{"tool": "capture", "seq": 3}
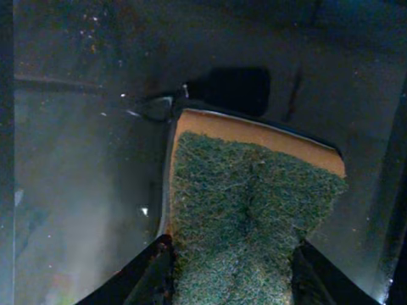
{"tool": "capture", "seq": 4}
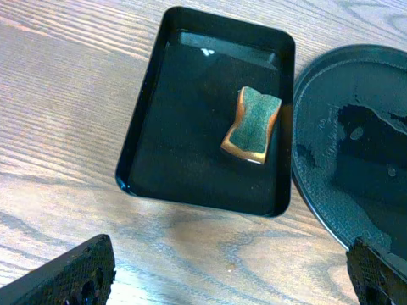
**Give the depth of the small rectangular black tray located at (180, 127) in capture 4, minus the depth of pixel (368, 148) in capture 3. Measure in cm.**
24.8 cm

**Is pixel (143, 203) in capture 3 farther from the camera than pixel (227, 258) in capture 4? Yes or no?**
no

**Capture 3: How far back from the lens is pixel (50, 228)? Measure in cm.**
11.9 cm

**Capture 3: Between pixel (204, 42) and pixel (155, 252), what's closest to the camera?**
pixel (155, 252)

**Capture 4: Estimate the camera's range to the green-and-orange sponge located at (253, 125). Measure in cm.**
32.8 cm

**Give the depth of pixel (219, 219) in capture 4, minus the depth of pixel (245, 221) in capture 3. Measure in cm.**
23.8 cm

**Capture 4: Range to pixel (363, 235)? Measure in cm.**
31.9 cm

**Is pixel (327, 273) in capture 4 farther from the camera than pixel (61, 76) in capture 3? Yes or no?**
yes

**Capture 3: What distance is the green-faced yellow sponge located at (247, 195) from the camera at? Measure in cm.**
7.6 cm

